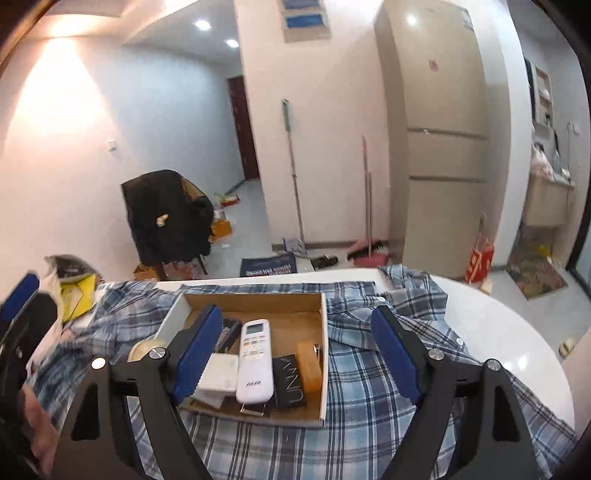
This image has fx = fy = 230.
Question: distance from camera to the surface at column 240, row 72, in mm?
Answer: 3263 mm.

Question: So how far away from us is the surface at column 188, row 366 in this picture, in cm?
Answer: 7.3 cm.

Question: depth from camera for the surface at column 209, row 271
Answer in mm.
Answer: 1803 mm.

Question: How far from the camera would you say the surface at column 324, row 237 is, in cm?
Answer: 179.2 cm.

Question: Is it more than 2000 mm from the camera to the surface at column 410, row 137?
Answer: No.

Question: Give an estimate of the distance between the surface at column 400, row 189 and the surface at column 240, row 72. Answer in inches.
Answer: 155.3 in.

